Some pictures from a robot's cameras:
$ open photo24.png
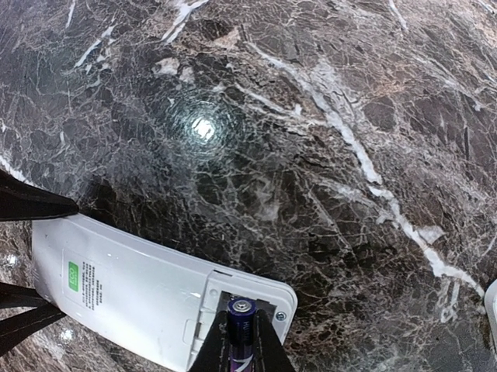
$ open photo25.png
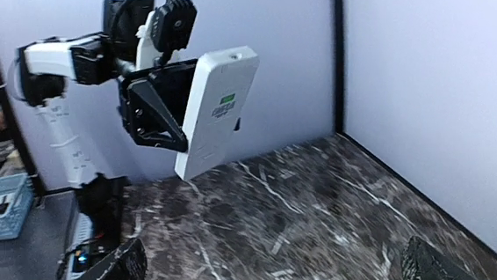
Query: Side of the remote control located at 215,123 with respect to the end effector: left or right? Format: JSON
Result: {"estimate": "left"}
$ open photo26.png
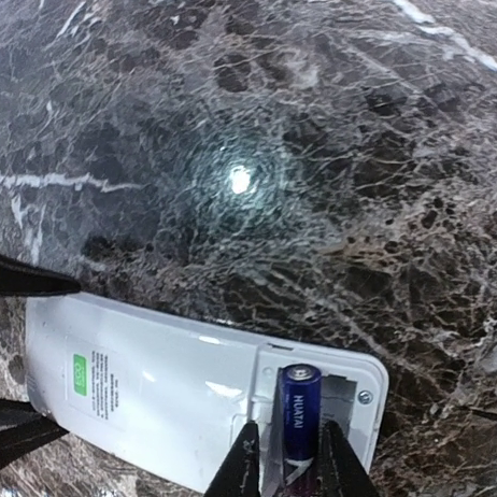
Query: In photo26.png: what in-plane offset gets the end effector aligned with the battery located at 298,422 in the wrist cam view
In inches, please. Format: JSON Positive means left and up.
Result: {"left_in": -0.1, "up_in": 0.5}
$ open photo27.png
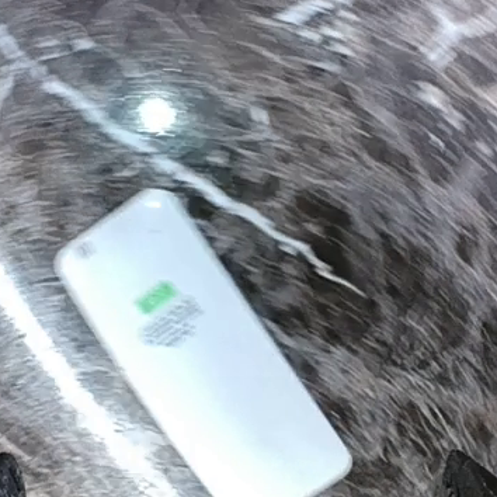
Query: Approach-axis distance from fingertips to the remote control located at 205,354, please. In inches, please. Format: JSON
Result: {"estimate_in": 3.2}
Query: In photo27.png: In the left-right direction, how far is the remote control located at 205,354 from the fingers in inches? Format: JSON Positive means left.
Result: {"left_in": 0.3}
